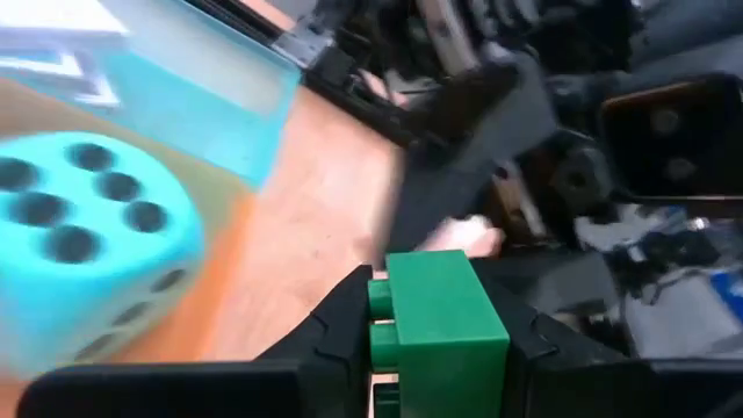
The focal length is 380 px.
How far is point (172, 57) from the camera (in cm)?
34.9
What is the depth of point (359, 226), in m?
0.370
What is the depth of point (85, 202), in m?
0.147
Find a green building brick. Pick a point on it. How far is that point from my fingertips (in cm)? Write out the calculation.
Where the fingertips would meet: pixel (409, 279), depth ≈ 11.0 cm
Green building brick: pixel (442, 346), depth ≈ 6.9 cm
Ahead = object depth − fingertip depth = 6.9 − 11.0 = -4.1 cm
Right of the fingertips ≈ 0.2 cm
Down from the fingertips ≈ 0.5 cm
Straight-line distance = √(ahead² + right² + down²) = √((-4.1)² + 0.2² + 0.5²) = 4.1 cm
